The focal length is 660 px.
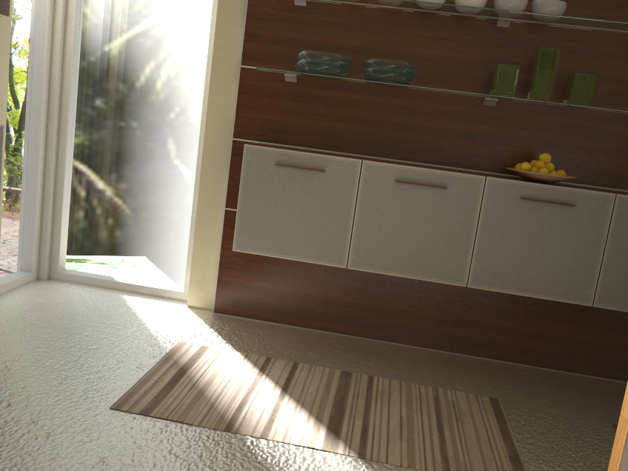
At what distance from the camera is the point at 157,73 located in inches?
153

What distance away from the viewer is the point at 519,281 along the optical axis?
10.9 ft

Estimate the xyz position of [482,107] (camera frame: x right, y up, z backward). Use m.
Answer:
(0.90, 0.69, -3.56)

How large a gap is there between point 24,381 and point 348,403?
1.37 m

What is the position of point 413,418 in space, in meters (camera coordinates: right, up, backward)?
(0.43, -0.78, -2.84)

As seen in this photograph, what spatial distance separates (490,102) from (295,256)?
1.32 m

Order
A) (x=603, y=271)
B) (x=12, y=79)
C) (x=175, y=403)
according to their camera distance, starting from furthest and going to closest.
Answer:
(x=12, y=79) > (x=603, y=271) > (x=175, y=403)

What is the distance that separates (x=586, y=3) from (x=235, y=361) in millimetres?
2548

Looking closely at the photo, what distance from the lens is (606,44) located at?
3442 mm

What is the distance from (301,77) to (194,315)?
149 centimetres

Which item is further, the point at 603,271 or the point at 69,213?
the point at 69,213

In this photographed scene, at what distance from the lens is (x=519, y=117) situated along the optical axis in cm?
354

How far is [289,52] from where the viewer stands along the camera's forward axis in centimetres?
363

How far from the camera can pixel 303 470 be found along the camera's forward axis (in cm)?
229

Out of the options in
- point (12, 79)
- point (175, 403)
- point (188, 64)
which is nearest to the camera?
point (175, 403)

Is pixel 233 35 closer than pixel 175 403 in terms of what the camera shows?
No

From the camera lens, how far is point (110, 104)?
395 cm

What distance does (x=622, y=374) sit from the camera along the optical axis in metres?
3.69

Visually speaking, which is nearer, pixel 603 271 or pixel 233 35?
pixel 603 271

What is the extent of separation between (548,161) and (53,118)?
9.32 feet

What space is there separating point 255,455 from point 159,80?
242 centimetres

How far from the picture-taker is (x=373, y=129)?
3639 mm

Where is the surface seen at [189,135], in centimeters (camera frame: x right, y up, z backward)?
(-75, 60, -392)
